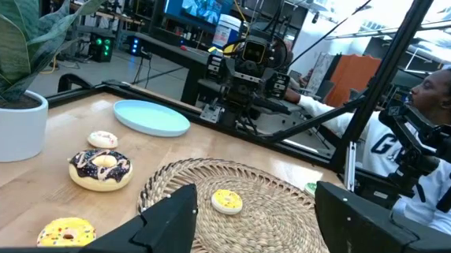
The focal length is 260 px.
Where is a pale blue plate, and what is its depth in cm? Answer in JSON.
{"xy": [148, 117], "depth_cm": 62.8}
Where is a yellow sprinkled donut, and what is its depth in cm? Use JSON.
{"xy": [69, 232], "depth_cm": 25.6}
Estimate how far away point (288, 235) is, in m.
0.39
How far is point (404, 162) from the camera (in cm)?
79.4
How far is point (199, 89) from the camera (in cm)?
124.3
